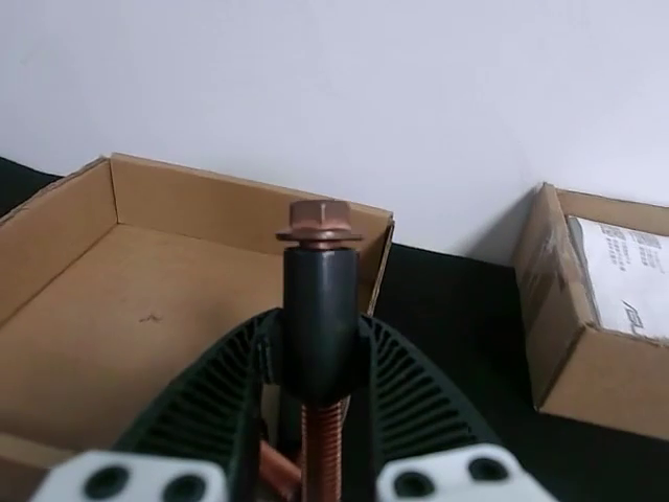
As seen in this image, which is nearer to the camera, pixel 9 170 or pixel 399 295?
pixel 399 295

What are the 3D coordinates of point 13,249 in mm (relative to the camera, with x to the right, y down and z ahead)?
(-137, -1, 194)

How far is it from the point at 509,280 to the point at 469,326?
0.160 feet

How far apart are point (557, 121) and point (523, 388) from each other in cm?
12.7

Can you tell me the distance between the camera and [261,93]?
0.811 feet

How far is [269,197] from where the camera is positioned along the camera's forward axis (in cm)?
23.2

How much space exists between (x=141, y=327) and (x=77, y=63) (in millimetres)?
156

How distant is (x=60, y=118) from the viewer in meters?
0.278

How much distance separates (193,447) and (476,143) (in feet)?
0.670

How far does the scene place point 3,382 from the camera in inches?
6.94

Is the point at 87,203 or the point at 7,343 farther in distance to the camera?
the point at 87,203

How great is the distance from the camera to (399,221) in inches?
10.84

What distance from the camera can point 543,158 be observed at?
239 mm

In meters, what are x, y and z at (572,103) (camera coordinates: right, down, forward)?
(0.106, -0.070, 0.222)

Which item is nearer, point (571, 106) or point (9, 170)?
point (571, 106)

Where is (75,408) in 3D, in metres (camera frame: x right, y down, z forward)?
(-0.098, 0.057, 0.171)

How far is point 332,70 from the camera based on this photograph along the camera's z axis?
234 mm

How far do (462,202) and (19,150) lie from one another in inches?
10.79

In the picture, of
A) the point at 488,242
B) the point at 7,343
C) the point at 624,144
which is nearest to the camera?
the point at 7,343

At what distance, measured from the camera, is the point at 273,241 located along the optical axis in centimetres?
24.6

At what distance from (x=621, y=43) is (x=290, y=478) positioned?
8.54 inches

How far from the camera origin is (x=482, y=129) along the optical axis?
9.32 inches

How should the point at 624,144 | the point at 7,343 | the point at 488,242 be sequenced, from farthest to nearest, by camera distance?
the point at 488,242, the point at 624,144, the point at 7,343
